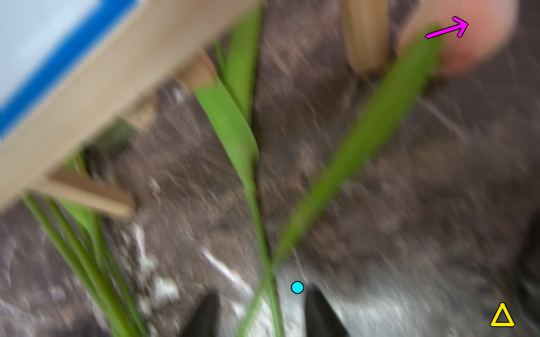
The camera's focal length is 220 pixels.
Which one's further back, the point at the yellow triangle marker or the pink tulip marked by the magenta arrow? the point at the yellow triangle marker
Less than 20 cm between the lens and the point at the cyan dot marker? yes
